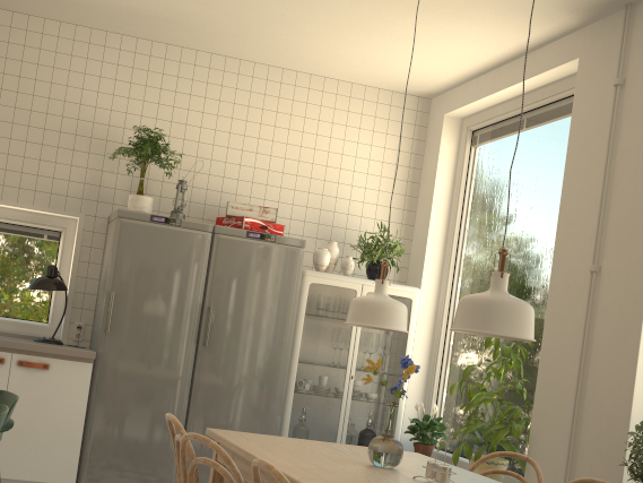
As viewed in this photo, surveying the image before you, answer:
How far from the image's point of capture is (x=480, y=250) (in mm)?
6237

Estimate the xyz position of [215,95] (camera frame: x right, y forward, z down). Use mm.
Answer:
(-682, 6449, -931)

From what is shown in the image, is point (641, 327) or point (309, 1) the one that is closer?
point (641, 327)

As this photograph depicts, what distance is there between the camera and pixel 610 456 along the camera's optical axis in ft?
14.3

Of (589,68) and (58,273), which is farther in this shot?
(58,273)

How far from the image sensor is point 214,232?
5888 millimetres

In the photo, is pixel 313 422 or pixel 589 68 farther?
pixel 313 422

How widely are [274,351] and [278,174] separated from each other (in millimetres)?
1246

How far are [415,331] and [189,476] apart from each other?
3670 mm

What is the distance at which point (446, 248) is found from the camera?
662 centimetres

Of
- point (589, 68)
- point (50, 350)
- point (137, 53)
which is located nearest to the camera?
point (589, 68)

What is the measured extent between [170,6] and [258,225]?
4.47ft

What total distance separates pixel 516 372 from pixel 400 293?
1221 mm

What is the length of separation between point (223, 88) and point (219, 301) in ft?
4.80

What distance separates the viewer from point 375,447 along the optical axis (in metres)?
3.33

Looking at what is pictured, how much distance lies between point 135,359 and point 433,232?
215 cm

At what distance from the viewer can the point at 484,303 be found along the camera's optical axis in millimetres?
2682

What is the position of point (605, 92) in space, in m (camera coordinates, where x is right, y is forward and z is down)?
(1.34, 4.92, -0.70)

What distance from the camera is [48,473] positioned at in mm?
5437

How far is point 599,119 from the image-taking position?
493 centimetres

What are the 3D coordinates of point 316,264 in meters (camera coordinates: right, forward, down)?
(-0.03, 6.14, 0.14)

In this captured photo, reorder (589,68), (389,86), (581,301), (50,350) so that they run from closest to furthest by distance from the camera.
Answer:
(581,301)
(589,68)
(50,350)
(389,86)

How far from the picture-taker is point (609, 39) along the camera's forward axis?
196 inches
